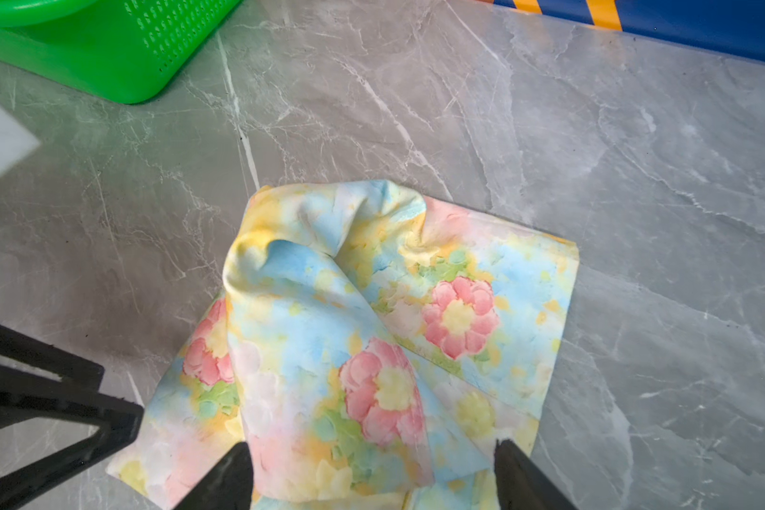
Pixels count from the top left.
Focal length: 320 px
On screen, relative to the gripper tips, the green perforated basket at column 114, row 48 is higher.
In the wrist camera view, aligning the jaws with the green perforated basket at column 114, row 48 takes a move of 20.3 centimetres to the left and 12.6 centimetres up.
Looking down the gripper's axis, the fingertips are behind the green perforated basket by 22.8 centimetres.
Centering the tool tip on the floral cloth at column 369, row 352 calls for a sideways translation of 0.3 centimetres to the left.
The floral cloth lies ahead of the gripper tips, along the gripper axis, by 5.9 centimetres.
